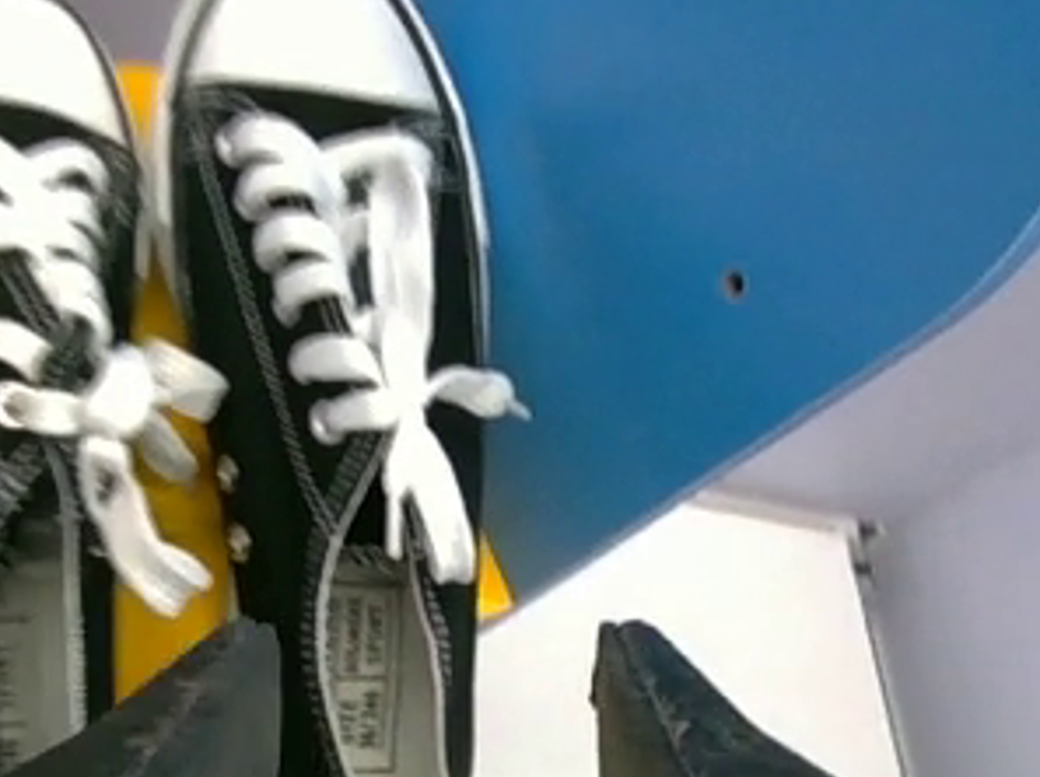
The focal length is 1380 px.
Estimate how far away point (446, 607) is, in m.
0.320
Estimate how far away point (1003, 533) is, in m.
0.912
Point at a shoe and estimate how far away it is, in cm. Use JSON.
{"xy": [320, 218], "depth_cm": 33.1}
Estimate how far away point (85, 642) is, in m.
0.275
